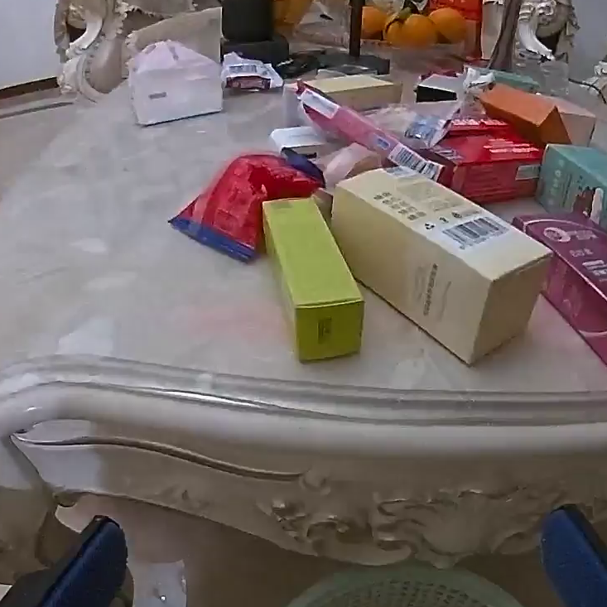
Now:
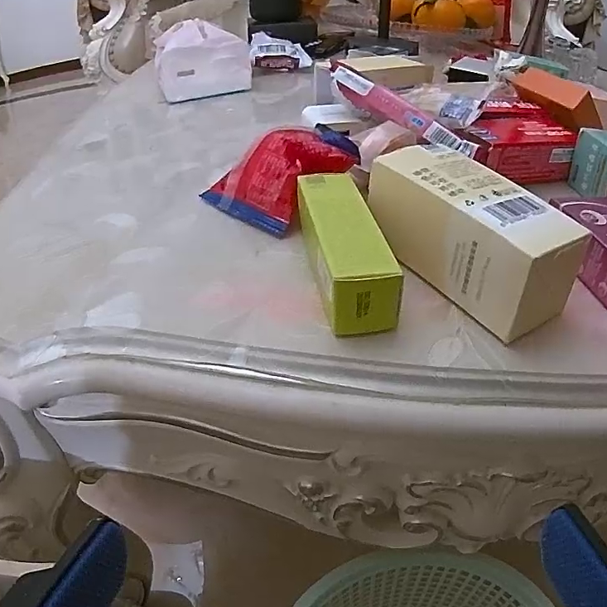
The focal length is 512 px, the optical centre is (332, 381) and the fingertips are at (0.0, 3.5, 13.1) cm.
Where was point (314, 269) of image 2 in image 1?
[279, 293]
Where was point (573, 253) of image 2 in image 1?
[534, 272]
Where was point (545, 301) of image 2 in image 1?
[506, 320]
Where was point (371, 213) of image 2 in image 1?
[333, 237]
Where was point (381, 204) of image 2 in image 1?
[343, 229]
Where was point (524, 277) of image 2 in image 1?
[483, 299]
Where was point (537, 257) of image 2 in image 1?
[496, 279]
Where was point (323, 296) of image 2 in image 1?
[287, 321]
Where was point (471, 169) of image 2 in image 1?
[433, 191]
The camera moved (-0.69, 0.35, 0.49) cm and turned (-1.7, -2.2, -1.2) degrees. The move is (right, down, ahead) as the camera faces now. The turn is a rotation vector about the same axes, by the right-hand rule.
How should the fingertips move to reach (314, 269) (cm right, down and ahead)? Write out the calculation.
Match in image 1: (279, 293)
Lens distortion: too large to triangulate
Depth ≈ 23.9 cm
Right of the camera = (x − centre x) × depth ÷ focal length = (314 − 332) × 23.9 ÷ 512 = -0.8 cm
Down from the camera = (y − centre y) × depth ÷ focal length = (269 − 381) × 23.9 ÷ 512 = -5.2 cm
Offset = (right, down, depth) − fingertips = (-0.8, -5.2, 23.9) − (0.0, 3.5, 13.1) = (-0.8, -8.7, 10.8) cm
Between the fingers? no
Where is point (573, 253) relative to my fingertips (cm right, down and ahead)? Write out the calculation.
Match in image 1: (534, 272)
Lens distortion: too large to triangulate
Depth ≈ 19.5 cm
Right of the camera ≈ 10.2 cm
Down from the camera ≈ -5.4 cm
Offset = (right, down, depth) − fingertips = (10.2, -5.4, 19.5) − (0.0, 3.5, 13.1) = (10.2, -8.9, 6.4) cm
Between the fingers? no
